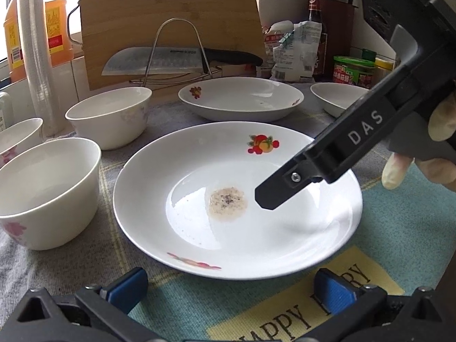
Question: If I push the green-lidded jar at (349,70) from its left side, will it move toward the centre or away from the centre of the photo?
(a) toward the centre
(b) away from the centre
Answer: (b) away from the centre

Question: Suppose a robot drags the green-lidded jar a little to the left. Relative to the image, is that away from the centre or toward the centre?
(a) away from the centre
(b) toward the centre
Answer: (b) toward the centre

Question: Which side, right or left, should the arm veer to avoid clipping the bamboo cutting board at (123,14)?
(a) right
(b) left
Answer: (a) right

